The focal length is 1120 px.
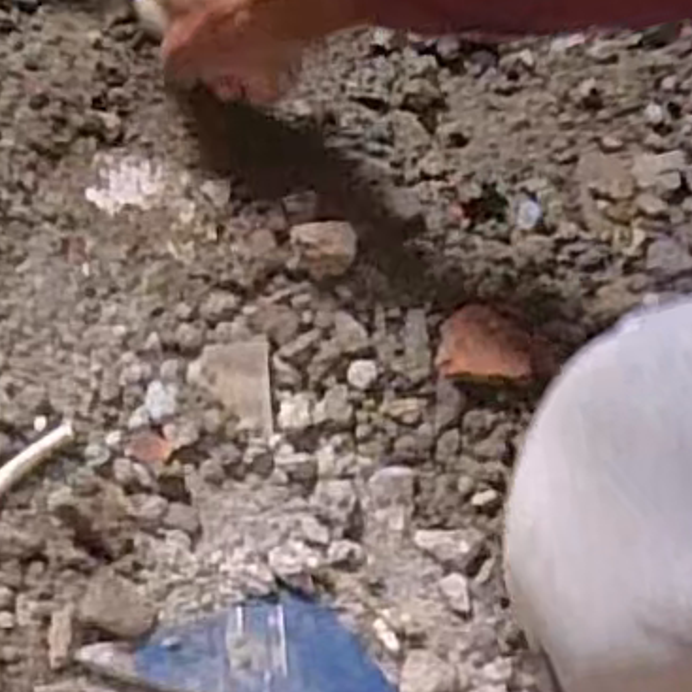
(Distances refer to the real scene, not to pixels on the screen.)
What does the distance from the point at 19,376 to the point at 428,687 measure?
273mm

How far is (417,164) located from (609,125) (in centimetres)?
14.0

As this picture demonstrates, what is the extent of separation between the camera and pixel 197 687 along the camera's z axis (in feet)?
1.680

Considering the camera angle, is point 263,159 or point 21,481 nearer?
point 21,481

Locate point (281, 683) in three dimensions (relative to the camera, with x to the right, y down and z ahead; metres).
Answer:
(-0.030, 0.157, 0.520)

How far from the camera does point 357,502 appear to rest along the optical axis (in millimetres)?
590

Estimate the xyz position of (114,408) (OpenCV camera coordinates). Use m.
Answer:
(-0.126, 0.034, 0.602)

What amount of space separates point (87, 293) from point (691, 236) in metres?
0.372

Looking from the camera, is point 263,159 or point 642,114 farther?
point 642,114

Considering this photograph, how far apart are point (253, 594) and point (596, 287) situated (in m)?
0.284

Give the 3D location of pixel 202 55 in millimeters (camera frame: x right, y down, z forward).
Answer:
(-81, -163, 626)

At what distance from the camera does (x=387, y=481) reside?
59.8cm

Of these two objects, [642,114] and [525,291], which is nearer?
[525,291]

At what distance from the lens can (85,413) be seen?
601 mm

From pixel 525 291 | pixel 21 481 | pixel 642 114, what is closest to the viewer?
pixel 21 481

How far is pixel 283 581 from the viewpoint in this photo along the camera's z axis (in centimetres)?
55.0

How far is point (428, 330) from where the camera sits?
0.644m

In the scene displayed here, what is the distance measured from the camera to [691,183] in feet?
2.385

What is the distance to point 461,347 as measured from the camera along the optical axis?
62.2cm

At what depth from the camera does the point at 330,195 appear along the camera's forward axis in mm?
687

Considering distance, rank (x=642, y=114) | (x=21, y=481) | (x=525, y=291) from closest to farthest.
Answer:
1. (x=21, y=481)
2. (x=525, y=291)
3. (x=642, y=114)

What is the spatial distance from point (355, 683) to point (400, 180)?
0.321 metres

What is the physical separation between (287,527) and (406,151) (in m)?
0.272
